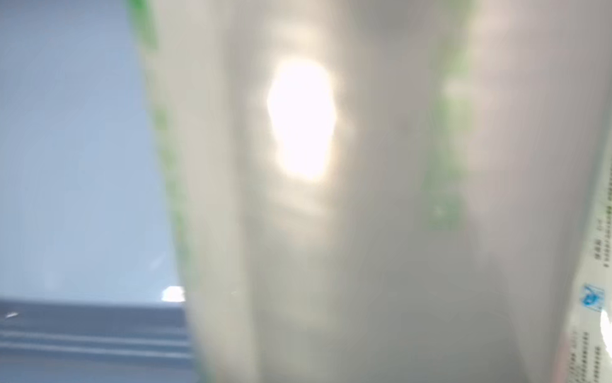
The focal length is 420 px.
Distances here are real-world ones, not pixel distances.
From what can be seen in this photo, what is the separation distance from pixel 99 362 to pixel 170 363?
40 mm

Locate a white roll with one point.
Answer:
[384, 106]

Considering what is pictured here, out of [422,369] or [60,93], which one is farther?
[60,93]

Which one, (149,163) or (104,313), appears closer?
(149,163)

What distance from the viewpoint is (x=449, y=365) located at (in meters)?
0.081

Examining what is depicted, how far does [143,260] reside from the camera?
248mm

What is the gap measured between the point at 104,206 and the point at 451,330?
20.7cm

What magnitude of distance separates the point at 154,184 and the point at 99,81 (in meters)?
0.057

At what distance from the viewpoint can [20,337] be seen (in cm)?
27.8

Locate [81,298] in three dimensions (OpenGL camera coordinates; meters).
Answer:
(-0.119, -0.050, -0.263)

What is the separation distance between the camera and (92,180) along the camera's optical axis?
0.245m

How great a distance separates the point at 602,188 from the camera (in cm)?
14.3

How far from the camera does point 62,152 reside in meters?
0.245

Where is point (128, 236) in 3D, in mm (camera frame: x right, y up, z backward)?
(-91, -20, -247)

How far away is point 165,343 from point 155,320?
0.042 ft

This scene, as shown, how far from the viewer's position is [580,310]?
6.14 inches

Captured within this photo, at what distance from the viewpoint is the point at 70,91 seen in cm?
23.6
